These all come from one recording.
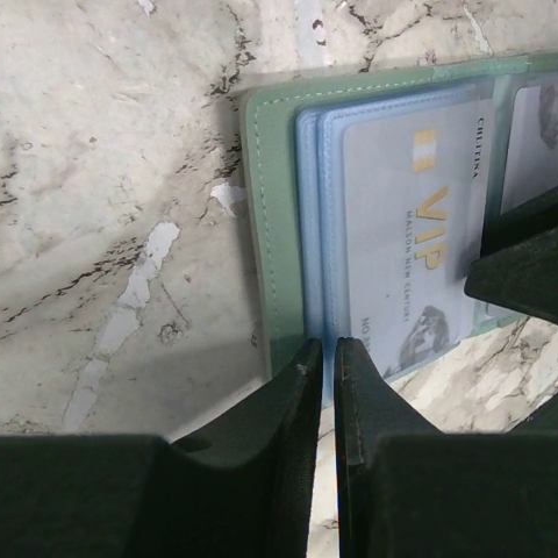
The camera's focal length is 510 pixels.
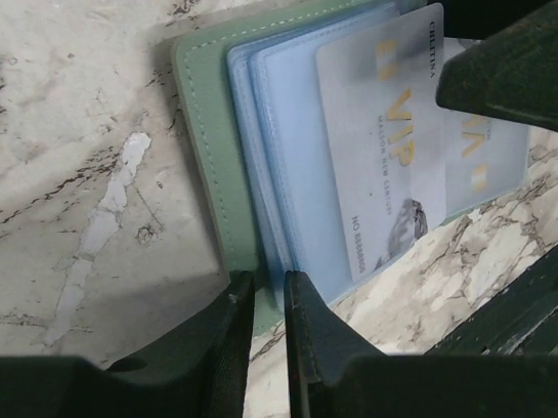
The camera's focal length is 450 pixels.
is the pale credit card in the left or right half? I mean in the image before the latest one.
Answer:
right
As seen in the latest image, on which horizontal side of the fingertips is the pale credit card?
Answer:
right
